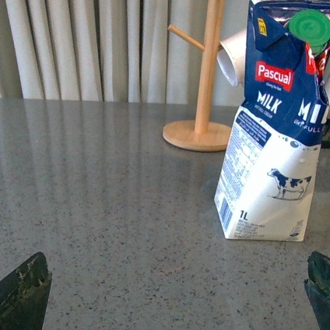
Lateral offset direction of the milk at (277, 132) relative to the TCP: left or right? From what I can see, right.
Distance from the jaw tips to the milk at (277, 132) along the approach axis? Approximately 151 millimetres.
